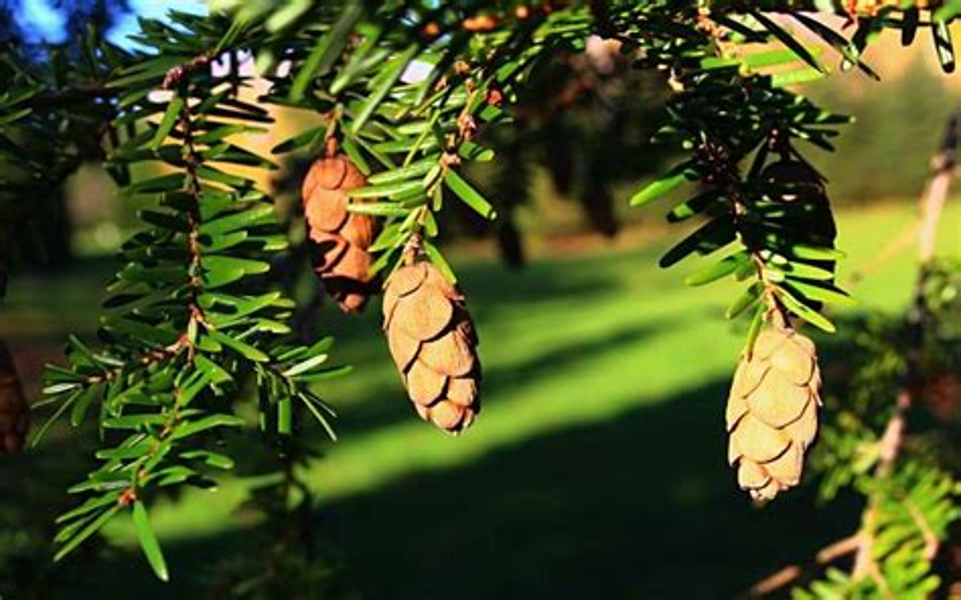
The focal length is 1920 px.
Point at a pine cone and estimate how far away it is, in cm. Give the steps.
Pixel: (773, 412)
Edge pixels: (759, 499), (787, 329)
Apparent span = √((787 − 759)² + (499 − 329)²) = 172 px
Real span ≈ 2.2 cm
Distance = focal length × real span / apparent span = 1920 × 2.2 / 172 = 24.6 cm
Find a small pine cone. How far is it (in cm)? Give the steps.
Pixel: (432, 345)
Edge pixels: (408, 266), (459, 430)
Apparent span = √((459 − 408)² + (430 − 266)²) = 172 px
Real span ≈ 2.2 cm
Distance = focal length × real span / apparent span = 1920 × 2.2 / 172 = 24.6 cm
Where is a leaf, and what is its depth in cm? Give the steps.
Pixel: (382, 88)
Edge pixels: (351, 130), (414, 45)
Apparent span = √((414 − 351)² + (130 − 45)²) = 106 px
Real span ≈ 1.1 cm
Distance = focal length × real span / apparent span = 1920 × 1.1 / 106 = 19.9 cm
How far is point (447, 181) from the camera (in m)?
0.256
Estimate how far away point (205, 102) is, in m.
0.278
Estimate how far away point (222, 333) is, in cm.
26.0
